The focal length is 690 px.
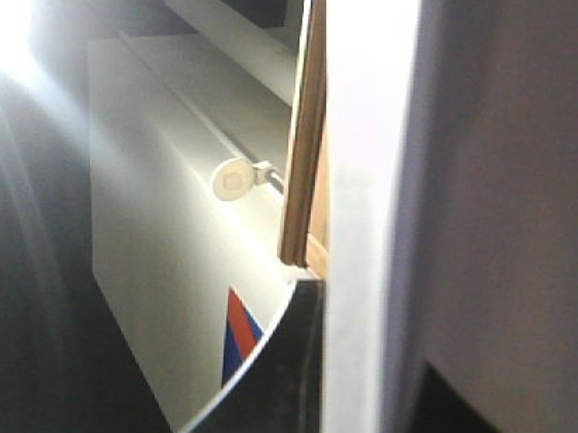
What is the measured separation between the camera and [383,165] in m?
0.07

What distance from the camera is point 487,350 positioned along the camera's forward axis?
140 millimetres

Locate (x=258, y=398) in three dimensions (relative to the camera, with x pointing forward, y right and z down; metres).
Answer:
(0.082, -0.003, 0.021)

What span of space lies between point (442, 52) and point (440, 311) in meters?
0.05

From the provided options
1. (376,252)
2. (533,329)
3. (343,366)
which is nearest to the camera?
(376,252)

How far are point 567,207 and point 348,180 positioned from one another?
0.08 meters

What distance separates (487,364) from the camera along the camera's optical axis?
0.462ft

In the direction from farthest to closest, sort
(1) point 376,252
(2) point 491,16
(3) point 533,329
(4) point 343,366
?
1. (3) point 533,329
2. (2) point 491,16
3. (4) point 343,366
4. (1) point 376,252

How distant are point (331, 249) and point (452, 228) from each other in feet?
0.17

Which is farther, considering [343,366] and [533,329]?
[533,329]

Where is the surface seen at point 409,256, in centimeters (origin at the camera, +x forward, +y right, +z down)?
(10.8, 1.9, 0.6)

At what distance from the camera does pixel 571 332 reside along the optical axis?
0.484ft

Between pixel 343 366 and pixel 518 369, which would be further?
pixel 518 369

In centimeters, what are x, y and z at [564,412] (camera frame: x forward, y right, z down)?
(15.3, 5.9, 4.2)

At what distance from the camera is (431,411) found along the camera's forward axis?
79 millimetres

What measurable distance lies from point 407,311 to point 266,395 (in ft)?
0.13

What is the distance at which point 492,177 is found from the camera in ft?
0.43

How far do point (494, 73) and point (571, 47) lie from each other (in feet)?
0.06

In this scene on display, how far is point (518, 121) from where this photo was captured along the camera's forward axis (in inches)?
5.07

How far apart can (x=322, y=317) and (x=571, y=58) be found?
0.07 meters

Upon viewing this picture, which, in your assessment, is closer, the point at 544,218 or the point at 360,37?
the point at 360,37

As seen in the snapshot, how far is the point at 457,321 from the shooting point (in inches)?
5.41

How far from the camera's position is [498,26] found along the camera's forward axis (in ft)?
0.40
